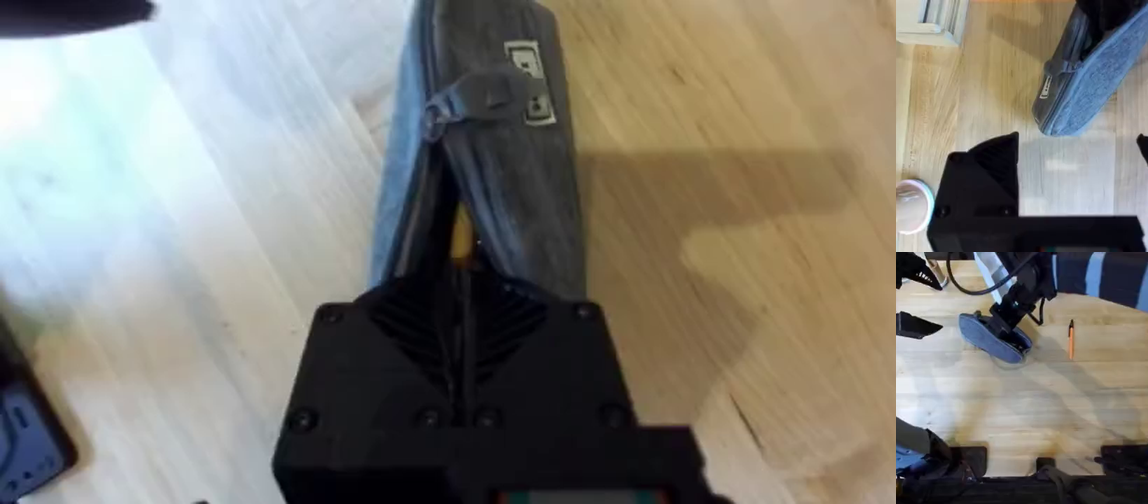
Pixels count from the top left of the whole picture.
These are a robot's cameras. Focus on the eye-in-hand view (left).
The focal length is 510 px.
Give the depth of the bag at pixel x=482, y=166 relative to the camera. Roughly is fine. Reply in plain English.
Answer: About 199mm.
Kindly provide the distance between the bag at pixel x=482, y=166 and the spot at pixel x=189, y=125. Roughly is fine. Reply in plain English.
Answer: I'd say 202mm.
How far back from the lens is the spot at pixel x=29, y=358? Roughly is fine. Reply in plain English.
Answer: Roughly 342mm from the viewpoint.
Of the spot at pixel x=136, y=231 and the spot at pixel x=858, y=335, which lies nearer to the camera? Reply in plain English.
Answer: Closer: the spot at pixel x=858, y=335
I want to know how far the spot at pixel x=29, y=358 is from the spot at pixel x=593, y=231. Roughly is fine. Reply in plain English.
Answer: Somewhere around 374mm.
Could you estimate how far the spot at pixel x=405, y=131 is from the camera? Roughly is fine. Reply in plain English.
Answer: Looks like 207mm.
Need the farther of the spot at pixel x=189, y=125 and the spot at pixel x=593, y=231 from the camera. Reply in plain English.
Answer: The spot at pixel x=189, y=125 is deeper.
